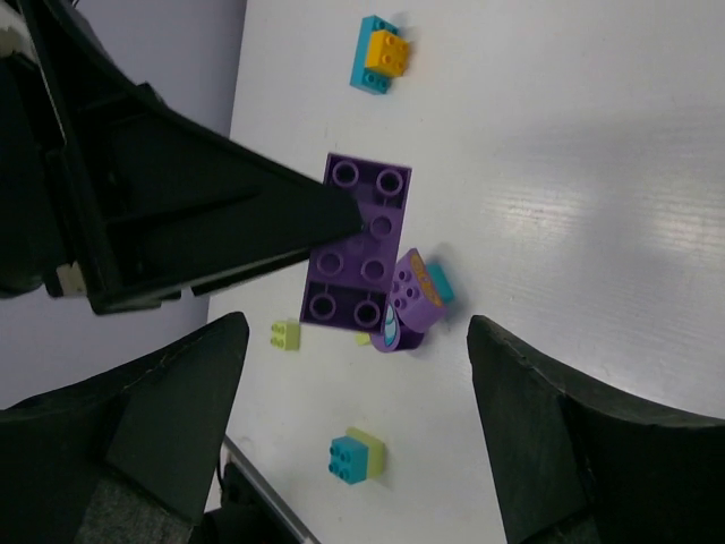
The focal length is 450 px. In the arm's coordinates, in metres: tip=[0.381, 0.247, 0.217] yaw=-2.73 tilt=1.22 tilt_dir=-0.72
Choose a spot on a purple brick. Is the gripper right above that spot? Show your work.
Purple brick: pixel (348, 271)
Spot straight below the gripper: (604, 328)
Error right in the picture ≈ -0.007 m
Error up in the picture ≈ 0.018 m
Picture right, in the arm's axes = (cos(yaw), sin(yaw)) = (cos(-2.73), sin(-2.73)) = (-0.916, -0.400)
Picture up, in the arm's axes = (-sin(yaw), cos(yaw)) = (0.400, -0.916)
Move = error right * picture right + error up * picture up = -0.007 * (-0.916, -0.400) + 0.018 * (0.400, -0.916) = (0.014, -0.014) m
Target = tip + move = (0.381, 0.247) + (0.014, -0.014) = (0.395, 0.233) m
Distance to move = sqrt(0.014^2 + (-0.014)^2) = 0.01980 m
Lined up (within 0.02 m)? 0.01980 < 0.02, so yes
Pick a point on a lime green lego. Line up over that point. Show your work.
Lime green lego: pixel (376, 447)
Spot straight below the gripper: (604, 328)
Error right in the picture ≈ -0.210 m
Error up in the picture ≈ -0.107 m
Picture right, in the arm's axes = (cos(yaw), sin(yaw)) = (cos(-2.73), sin(-2.73)) = (-0.916, -0.400)
Picture up, in the arm's axes = (-sin(yaw), cos(yaw)) = (0.400, -0.916)
Move = error right * picture right + error up * picture up = -0.210 * (-0.916, -0.400) + (-0.107) * (0.400, -0.916) = (0.150, 0.182) m
Target = tip + move = (0.381, 0.247) + (0.150, 0.182) = (0.531, 0.429) m
Distance to move = sqrt(0.150^2 + 0.182^2) = 0.236 m
Lined up already (within 0.02 m)? 0.236 >= 0.02, so no
